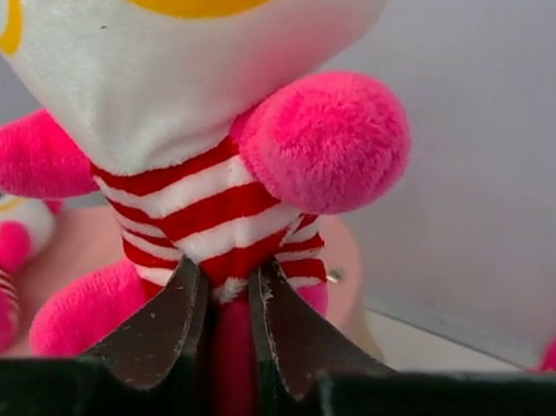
pixel 115,71 camera distance = 9.8 centimetres
closer: pixel 463,305 or pixel 419,127 = Pixel 419,127
camera depth of pixel 164,372 = 6.8 centimetres
viewer distance to pixel 273,57 = 10.0 centimetres
